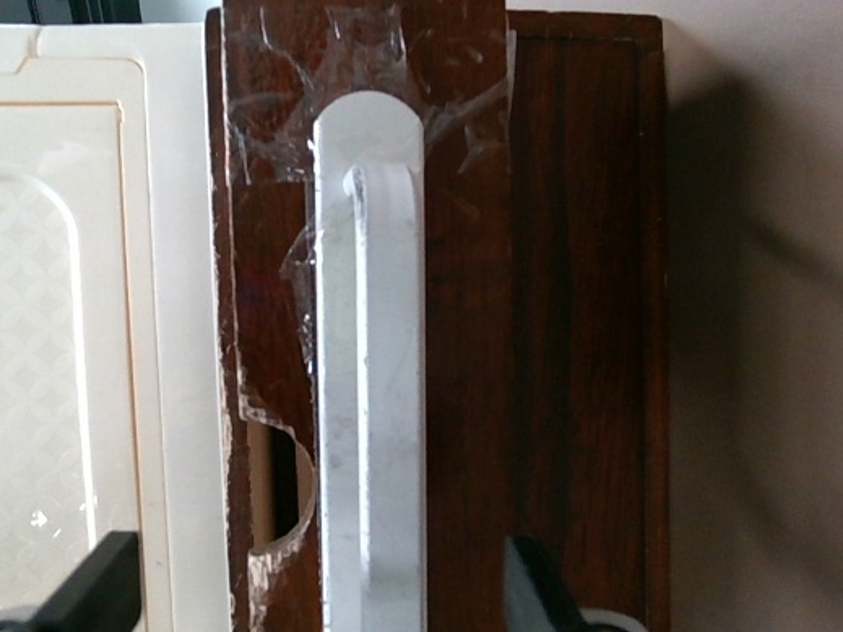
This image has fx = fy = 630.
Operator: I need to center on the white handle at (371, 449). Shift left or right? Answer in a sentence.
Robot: Relative to my fingers, the white handle at (371, 449) is on my right.
